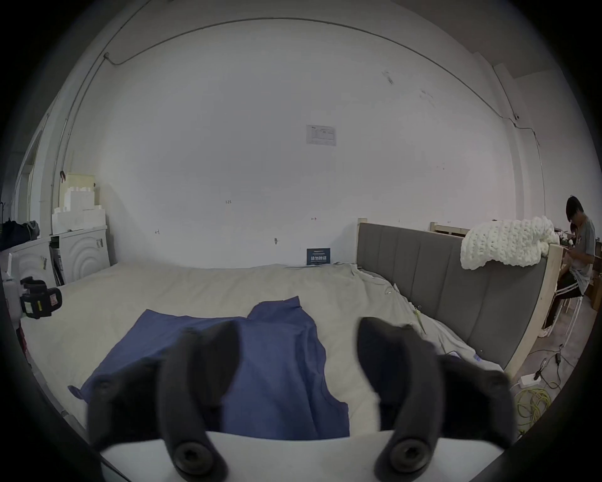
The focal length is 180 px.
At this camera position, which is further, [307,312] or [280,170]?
[280,170]

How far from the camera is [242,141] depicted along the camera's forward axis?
1.11m

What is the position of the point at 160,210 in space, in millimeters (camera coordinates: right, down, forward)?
(-1105, -245, 1097)

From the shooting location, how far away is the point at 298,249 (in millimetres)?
1281

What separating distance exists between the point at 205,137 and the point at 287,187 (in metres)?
0.75

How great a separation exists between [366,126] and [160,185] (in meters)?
1.71

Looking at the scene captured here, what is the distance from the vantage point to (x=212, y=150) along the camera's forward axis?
3.567 feet

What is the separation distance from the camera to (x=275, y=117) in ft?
3.62

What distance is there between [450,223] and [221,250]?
7.107 feet

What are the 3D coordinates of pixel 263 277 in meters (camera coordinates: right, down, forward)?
(-0.216, 0.206, 0.991)

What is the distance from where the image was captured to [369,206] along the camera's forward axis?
1.30 metres

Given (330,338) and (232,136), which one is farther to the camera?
(232,136)

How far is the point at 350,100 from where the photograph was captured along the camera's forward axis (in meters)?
1.14

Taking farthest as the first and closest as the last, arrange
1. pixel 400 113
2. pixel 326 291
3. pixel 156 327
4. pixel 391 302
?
pixel 400 113 → pixel 326 291 → pixel 391 302 → pixel 156 327

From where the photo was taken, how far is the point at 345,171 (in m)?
1.24

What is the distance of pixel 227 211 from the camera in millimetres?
1177

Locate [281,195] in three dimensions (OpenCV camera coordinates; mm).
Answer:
(-136, -321, 1210)

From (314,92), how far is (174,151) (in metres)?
1.20

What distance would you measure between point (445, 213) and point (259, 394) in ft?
6.58

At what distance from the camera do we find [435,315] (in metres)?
0.46

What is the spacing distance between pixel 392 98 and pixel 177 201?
205.8cm

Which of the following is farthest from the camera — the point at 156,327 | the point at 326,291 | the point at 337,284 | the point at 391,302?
the point at 337,284

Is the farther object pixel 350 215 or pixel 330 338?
pixel 350 215
